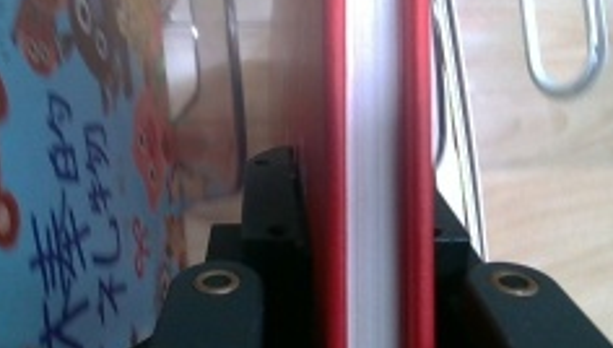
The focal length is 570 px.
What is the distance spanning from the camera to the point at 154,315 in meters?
0.22

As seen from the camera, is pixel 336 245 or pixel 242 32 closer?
pixel 336 245

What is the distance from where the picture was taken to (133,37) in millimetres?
232

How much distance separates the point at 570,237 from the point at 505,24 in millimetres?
155

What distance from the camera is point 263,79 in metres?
0.32

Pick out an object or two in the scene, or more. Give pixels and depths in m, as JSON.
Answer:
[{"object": "red book", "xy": [367, 136], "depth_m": 0.071}]

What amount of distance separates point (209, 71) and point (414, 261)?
260mm

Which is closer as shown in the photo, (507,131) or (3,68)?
(3,68)

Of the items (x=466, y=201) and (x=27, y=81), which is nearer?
(x=27, y=81)

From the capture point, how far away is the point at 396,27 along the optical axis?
72mm

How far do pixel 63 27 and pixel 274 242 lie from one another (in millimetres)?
111

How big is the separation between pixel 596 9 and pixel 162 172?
7.93 inches

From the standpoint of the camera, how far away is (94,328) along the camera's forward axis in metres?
0.16

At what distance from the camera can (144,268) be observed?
0.21 meters

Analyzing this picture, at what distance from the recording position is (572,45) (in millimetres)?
417

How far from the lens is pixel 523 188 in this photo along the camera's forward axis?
39.2cm

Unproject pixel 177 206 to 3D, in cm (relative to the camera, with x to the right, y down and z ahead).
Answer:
(-6.7, 1.7, 28.7)

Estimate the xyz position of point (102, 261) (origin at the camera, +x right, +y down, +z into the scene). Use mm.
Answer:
(-63, 27, 169)
